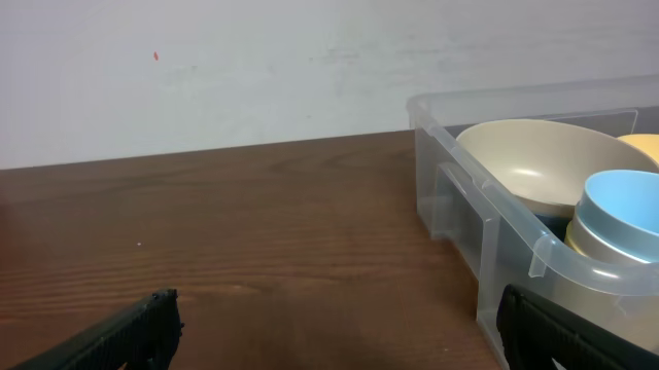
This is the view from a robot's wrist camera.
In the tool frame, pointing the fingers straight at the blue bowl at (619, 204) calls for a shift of 187 mm right and 33 mm down.
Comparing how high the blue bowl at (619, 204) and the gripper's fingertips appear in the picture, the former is higher.
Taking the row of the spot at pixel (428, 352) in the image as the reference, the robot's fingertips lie above it.
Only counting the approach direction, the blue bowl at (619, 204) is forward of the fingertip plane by 117 mm.
